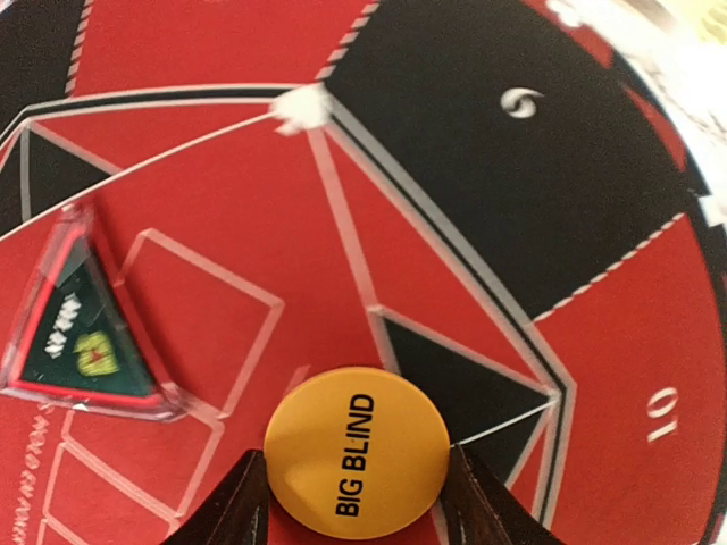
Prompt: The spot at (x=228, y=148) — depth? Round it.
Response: 4 inches

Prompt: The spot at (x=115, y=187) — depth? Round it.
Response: 4 inches

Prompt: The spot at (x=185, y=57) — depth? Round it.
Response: 4 inches

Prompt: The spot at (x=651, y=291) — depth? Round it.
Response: 4 inches

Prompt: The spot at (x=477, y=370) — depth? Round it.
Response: 4 inches

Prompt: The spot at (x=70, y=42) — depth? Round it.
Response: 4 inches

